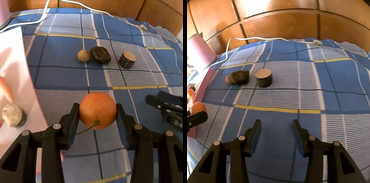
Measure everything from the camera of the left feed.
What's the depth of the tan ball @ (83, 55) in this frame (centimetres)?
about 20.4 centimetres
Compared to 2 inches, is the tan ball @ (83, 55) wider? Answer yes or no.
no
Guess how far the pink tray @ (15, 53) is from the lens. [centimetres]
about 17.9 centimetres
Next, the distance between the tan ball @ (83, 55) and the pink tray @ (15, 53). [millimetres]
about 151 millimetres
